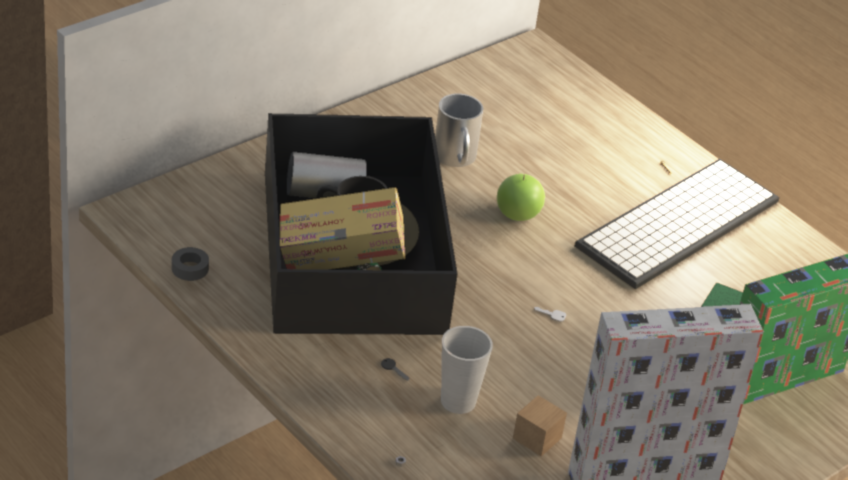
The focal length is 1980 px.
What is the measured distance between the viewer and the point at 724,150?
15.044ft

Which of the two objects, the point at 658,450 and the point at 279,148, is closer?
the point at 658,450

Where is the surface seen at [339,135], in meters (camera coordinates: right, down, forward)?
(-0.134, -0.166, 3.140)

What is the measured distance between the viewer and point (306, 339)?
2891 mm

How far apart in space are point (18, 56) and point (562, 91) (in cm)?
96.2

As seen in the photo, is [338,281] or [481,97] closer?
[338,281]

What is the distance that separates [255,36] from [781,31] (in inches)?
86.98

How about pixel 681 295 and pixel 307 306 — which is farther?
pixel 681 295

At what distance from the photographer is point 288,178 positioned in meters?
3.097

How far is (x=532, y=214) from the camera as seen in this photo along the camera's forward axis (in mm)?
3122

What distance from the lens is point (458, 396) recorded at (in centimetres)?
277.7

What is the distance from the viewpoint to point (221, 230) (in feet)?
10.046

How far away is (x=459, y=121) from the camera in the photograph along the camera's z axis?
10.451 ft

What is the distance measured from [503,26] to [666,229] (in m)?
0.597

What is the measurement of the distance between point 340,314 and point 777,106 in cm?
214.3

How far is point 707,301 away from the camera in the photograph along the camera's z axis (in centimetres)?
298.3

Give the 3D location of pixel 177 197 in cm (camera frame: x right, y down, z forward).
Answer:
(-38.8, -6.7, 311.3)
